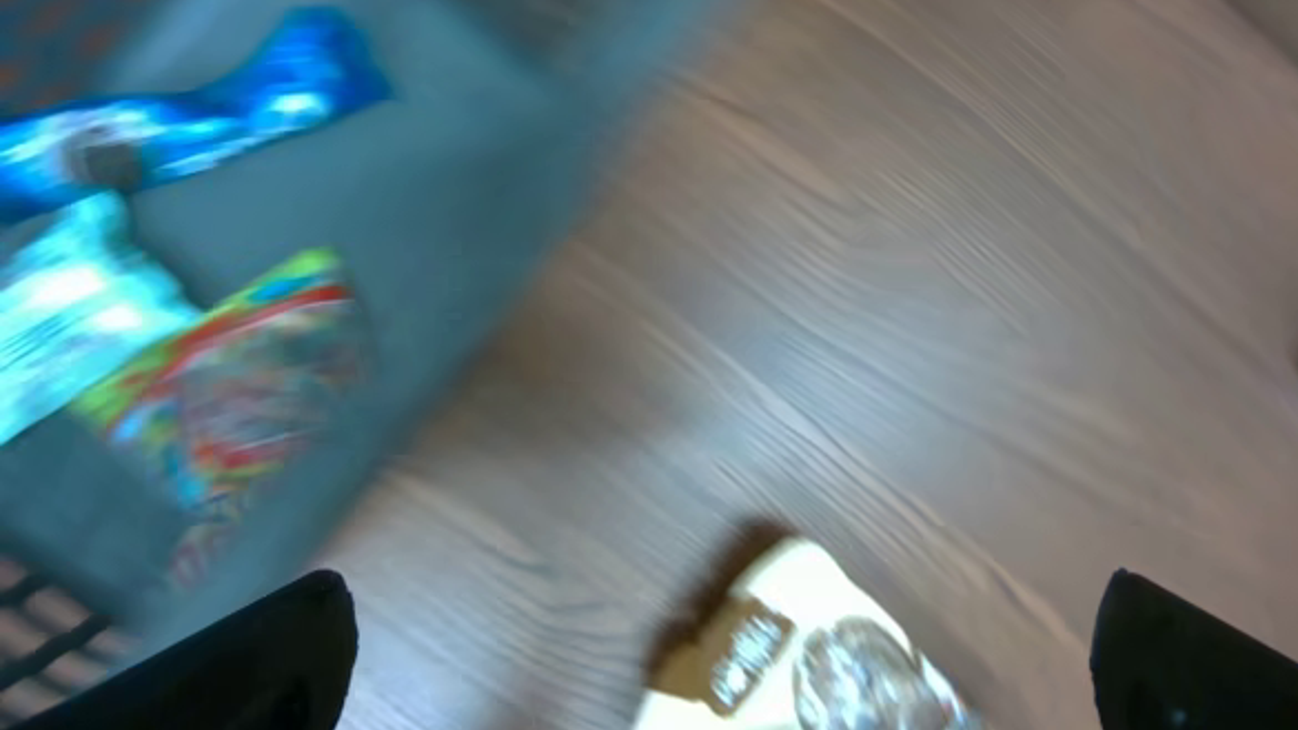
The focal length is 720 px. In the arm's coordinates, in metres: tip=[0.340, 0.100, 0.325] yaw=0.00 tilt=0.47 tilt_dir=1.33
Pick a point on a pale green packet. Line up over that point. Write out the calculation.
Pale green packet: at (92, 300)
Going straight down, the gripper lands at: (641, 412)
Offset right in the image ≈ -0.266 m
Offset up in the image ≈ 0.058 m
Image right, in the arm's axes = (cos(yaw), sin(yaw)) = (cos(0.00), sin(0.00)) = (1.000, 0.000)
Image up, in the arm's axes = (-sin(yaw), cos(yaw)) = (0.000, 1.000)
Move = offset right * image right + offset up * image up = -0.266 * (1.000, 0.000) + 0.058 * (0.000, 1.000) = (-0.266, 0.058) m
Goal = tip + move = (0.340, 0.100) + (-0.266, 0.058) = (0.074, 0.158) m
Length of the move = sqrt((-0.266)^2 + 0.058^2) = 0.272 m
Lined up already (within 0.02 m)? 0.272 >= 0.02, so no
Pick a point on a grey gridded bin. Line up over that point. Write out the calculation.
Grey gridded bin: at (435, 187)
Going straight down, the gripper lands at: (641, 412)
Offset right in the image ≈ -0.112 m
Offset up in the image ≈ 0.124 m
Image right, in the arm's axes = (cos(yaw), sin(yaw)) = (cos(0.00), sin(0.00)) = (1.000, 0.000)
Image up, in the arm's axes = (-sin(yaw), cos(yaw)) = (0.000, 1.000)
Move = offset right * image right + offset up * image up = -0.112 * (1.000, 0.000) + 0.124 * (0.000, 1.000) = (-0.112, 0.124) m
Goal = tip + move = (0.340, 0.100) + (-0.112, 0.124) = (0.228, 0.224) m
Length of the move = sqrt((-0.112)^2 + 0.124^2) = 0.167 m
Lined up already (within 0.02 m)? 0.167 >= 0.02, so no
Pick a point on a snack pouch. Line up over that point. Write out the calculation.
Snack pouch: at (116, 143)
Going straight down, the gripper lands at: (641, 412)
Offset right in the image ≈ -0.249 m
Offset up in the image ≈ 0.132 m
Image right, in the arm's axes = (cos(yaw), sin(yaw)) = (cos(0.00), sin(0.00)) = (1.000, 0.000)
Image up, in the arm's axes = (-sin(yaw), cos(yaw)) = (0.000, 1.000)
Move = offset right * image right + offset up * image up = -0.249 * (1.000, 0.000) + 0.132 * (0.000, 1.000) = (-0.249, 0.132) m
Goal = tip + move = (0.340, 0.100) + (-0.249, 0.132) = (0.091, 0.232) m
Length of the move = sqrt((-0.249)^2 + 0.132^2) = 0.282 m
Lined up already (within 0.02 m)? 0.282 >= 0.02, so no
